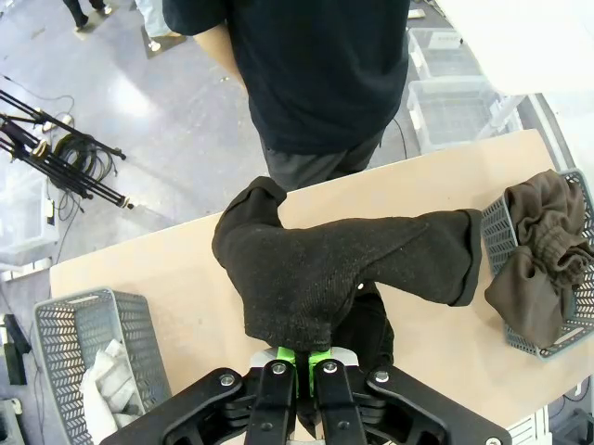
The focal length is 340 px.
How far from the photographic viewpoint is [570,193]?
1.465 feet

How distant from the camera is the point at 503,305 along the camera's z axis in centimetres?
43.1

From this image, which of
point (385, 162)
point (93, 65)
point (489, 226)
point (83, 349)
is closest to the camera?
point (489, 226)

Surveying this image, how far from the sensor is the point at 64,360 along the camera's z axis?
52.8 cm

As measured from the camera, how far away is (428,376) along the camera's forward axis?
0.53m

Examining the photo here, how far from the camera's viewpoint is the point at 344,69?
1.548ft

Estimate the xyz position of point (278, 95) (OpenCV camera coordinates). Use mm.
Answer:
(-27, -212, 527)

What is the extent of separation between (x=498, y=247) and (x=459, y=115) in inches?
51.26

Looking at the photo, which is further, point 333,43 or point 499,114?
point 499,114

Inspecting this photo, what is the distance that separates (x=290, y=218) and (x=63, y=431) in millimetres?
626

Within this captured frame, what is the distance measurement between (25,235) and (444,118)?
8.420 feet

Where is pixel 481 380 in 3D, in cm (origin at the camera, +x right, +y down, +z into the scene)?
(35.4, 30.1, 52.0)

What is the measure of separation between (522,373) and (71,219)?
2101 mm

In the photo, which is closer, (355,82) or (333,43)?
(333,43)

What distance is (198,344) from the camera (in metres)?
0.58

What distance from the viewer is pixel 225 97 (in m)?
1.69

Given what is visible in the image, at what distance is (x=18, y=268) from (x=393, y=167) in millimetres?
2161

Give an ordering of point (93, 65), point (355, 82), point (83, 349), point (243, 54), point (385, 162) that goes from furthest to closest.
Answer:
point (93, 65), point (385, 162), point (83, 349), point (355, 82), point (243, 54)

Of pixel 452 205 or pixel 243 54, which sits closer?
pixel 243 54

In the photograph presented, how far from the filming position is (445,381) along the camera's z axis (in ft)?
1.73

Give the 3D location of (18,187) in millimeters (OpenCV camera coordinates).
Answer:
(-1822, -232, 1650)

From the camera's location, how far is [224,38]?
1.452 feet

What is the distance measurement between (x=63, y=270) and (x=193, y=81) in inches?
56.41
